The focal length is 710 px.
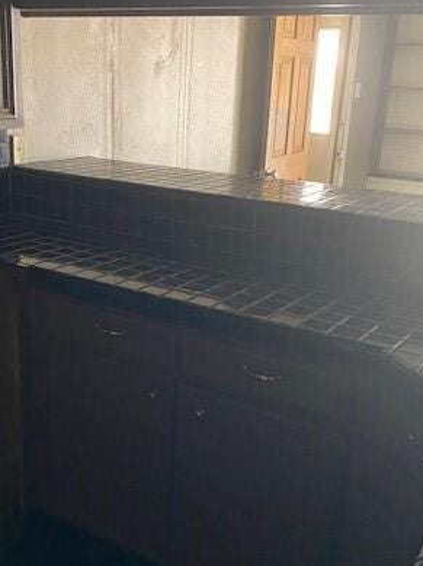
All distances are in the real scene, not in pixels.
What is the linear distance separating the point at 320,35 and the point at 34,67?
3.41 meters

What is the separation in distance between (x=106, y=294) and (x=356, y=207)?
2.59 ft

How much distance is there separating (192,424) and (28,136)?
1.44m

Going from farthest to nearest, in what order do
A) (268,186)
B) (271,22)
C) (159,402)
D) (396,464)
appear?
(271,22) → (268,186) → (159,402) → (396,464)

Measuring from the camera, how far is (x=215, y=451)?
1.88 meters

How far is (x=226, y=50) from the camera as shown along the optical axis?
4135 millimetres

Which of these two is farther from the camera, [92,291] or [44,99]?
[44,99]

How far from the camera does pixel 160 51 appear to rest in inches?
139

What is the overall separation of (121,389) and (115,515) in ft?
1.34

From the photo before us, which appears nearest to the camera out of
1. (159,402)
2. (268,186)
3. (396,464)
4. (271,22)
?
(396,464)

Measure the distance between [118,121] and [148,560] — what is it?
6.45 ft

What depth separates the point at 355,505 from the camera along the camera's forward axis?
1678 mm

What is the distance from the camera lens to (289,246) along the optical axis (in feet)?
7.22

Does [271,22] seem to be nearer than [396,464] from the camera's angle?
No

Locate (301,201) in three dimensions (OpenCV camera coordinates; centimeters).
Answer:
(27, -25, 223)

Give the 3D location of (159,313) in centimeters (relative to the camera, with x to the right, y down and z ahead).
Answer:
(-14, 8, 193)

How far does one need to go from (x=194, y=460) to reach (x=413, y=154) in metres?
4.23

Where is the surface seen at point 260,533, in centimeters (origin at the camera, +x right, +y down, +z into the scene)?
(13, 66, 184)

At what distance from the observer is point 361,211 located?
210cm

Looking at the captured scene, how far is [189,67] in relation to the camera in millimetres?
3827

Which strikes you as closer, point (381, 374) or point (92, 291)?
point (381, 374)

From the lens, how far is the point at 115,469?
2.08 m

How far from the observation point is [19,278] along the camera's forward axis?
2106 mm
